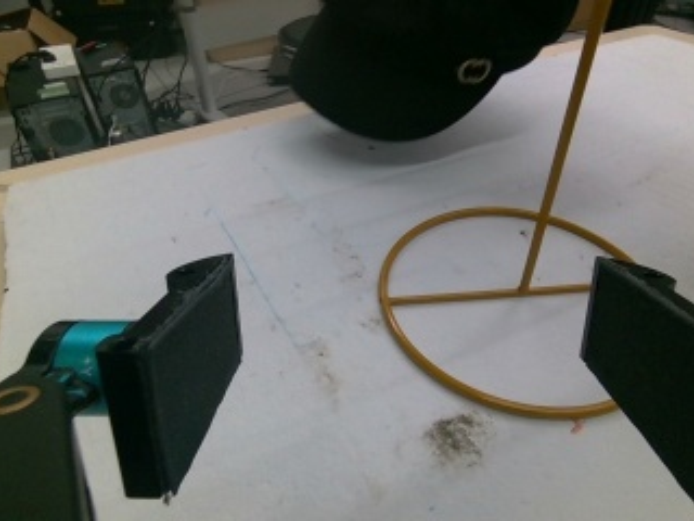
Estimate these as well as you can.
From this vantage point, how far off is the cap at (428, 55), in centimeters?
Somewhere near 32.2 centimeters.
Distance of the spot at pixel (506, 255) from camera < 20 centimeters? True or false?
false
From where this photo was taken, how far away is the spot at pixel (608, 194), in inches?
Its depth is about 13.6 inches.
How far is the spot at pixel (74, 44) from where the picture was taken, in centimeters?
The camera is 229.8 centimeters from the spot at pixel (74, 44).
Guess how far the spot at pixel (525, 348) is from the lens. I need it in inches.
The depth is 9.5 inches.
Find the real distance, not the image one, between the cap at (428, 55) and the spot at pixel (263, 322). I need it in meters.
0.212 meters or so.
